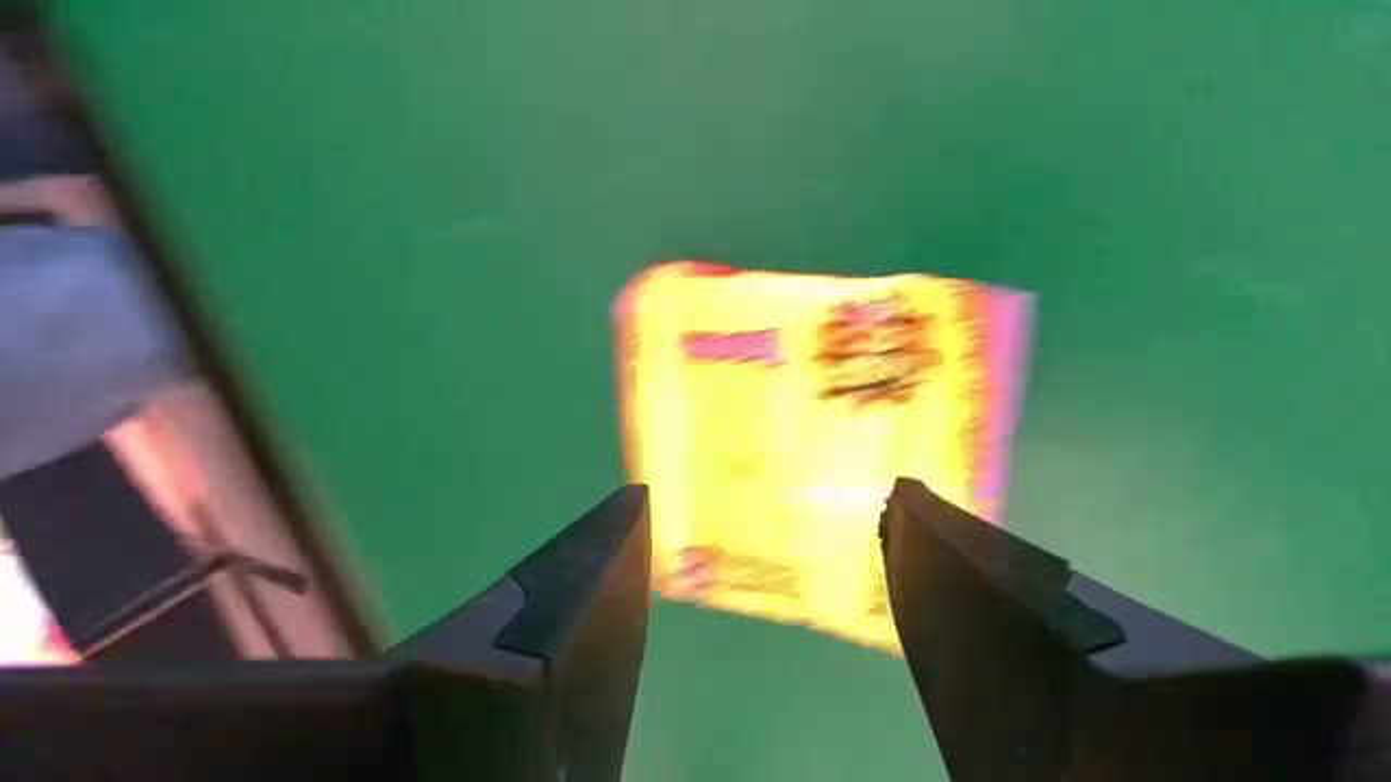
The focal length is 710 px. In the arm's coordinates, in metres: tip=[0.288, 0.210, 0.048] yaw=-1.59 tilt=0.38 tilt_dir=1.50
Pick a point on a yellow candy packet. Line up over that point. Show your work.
Yellow candy packet: at (813, 387)
Spot straight below the gripper: (831, 424)
Error right in the picture: about -0.004 m
Error up in the picture: about 0.008 m
Picture right, in the arm's axes = (cos(yaw), sin(yaw)) = (cos(-1.59), sin(-1.59)) = (-0.019, -1.000)
Picture up, in the arm's axes = (-sin(yaw), cos(yaw)) = (1.000, -0.019)
Move = error right * picture right + error up * picture up = -0.004 * (-0.019, -1.000) + 0.008 * (1.000, -0.019) = (0.008, 0.004) m
New position = tip + move = (0.288, 0.210) + (0.008, 0.004) = (0.296, 0.214) m
Length of the move = sqrt(0.008^2 + 0.004^2) = 0.009 m
Already lined up (within 0.02 m)? 0.009 < 0.02, so yes
